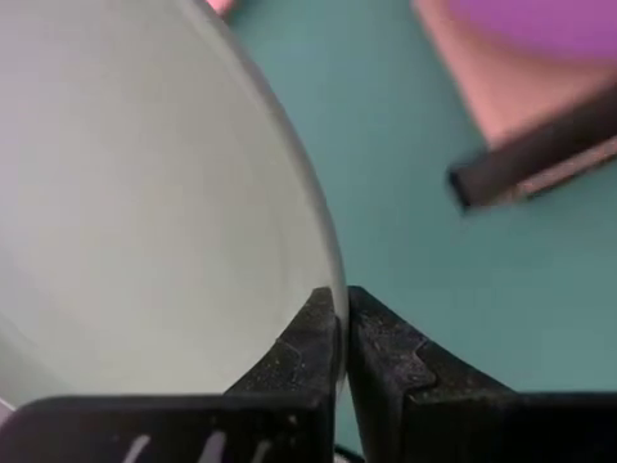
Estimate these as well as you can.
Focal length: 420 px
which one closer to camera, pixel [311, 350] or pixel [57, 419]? Pixel [57, 419], I think.
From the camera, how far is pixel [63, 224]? About 14.8 centimetres.
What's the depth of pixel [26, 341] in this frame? Close to 17.7 centimetres.
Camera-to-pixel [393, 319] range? About 8.3 centimetres.
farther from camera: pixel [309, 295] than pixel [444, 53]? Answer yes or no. no
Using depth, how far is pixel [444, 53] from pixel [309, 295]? I'd say 17.4 centimetres.
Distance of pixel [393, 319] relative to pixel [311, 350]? It comes to 2.1 centimetres.
